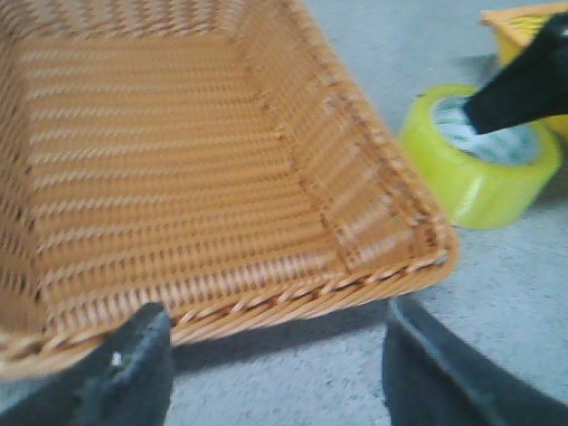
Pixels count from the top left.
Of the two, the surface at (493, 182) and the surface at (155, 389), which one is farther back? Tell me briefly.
Probably the surface at (493, 182).
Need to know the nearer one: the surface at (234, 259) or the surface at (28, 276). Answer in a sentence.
It's the surface at (28, 276).
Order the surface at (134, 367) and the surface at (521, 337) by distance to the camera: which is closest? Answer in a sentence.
It looks like the surface at (134, 367) is nearer.
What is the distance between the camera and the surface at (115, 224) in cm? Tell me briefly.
Roughly 31.8 cm.
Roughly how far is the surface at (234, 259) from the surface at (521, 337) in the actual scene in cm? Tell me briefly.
18.2 cm
